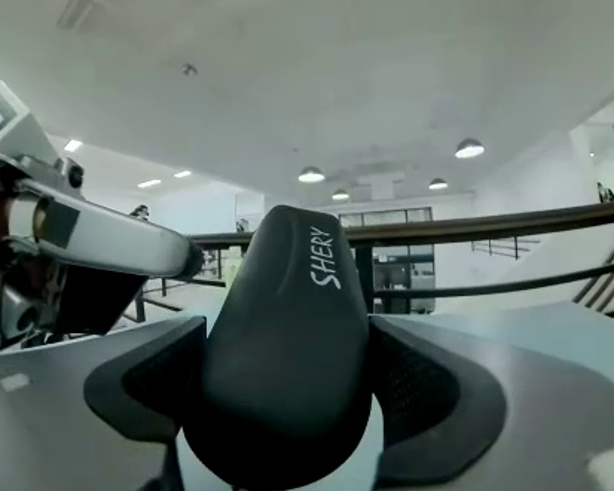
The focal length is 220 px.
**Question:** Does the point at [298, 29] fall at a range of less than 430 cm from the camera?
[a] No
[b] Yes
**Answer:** b

